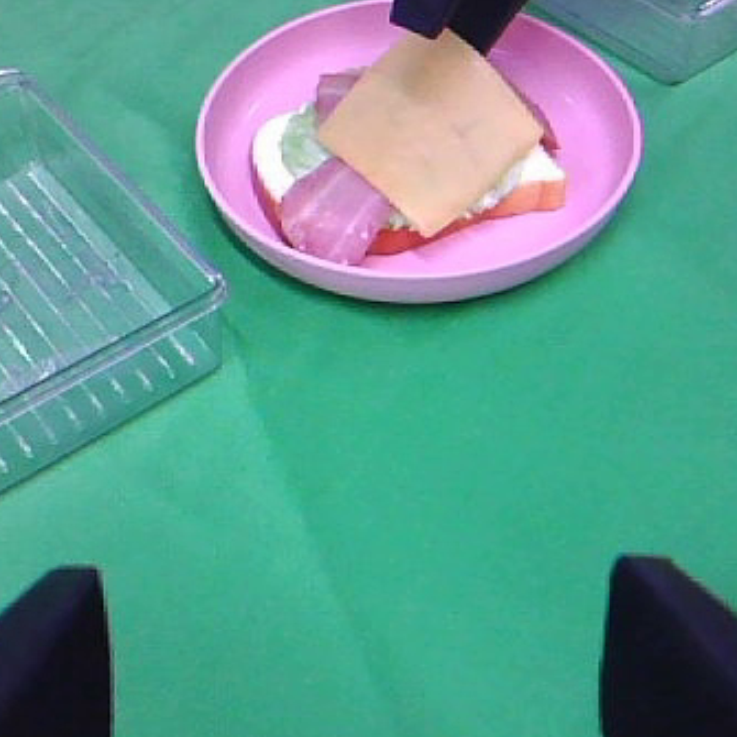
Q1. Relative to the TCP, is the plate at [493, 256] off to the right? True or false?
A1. True.

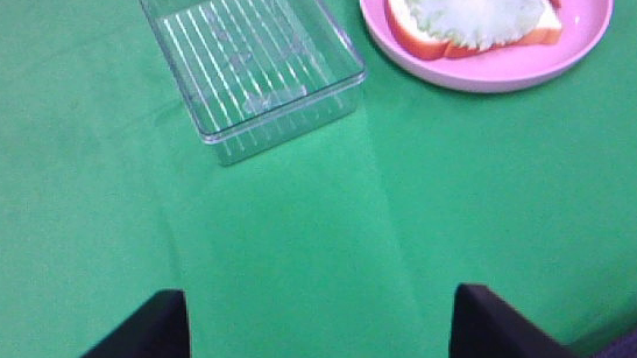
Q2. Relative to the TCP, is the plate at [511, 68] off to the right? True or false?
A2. True.

